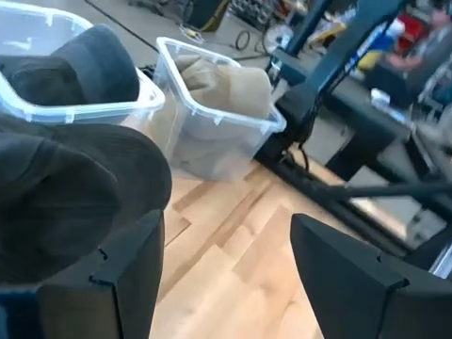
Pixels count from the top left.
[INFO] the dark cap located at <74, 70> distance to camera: 386 millimeters
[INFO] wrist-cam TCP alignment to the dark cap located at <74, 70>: left: 176 millimeters; up: 47 millimeters
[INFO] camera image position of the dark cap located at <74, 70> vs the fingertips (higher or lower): higher
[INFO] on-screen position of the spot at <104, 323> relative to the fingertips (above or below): below
